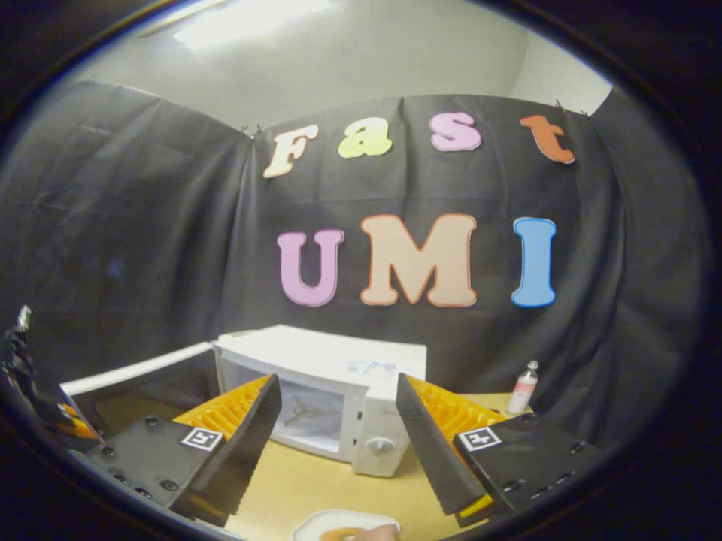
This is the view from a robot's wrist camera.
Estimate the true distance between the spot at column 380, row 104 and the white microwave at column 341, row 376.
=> about 42.3 inches
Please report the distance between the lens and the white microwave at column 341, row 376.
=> about 13.4 inches
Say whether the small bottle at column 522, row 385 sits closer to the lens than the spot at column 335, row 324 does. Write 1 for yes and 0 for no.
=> 1
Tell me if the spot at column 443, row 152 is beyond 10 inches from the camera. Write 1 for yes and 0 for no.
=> 1
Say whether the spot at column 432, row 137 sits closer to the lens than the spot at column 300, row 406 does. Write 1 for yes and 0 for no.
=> 0
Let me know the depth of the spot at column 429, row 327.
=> about 27.0 inches
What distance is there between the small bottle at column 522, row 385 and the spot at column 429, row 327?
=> about 13.9 inches
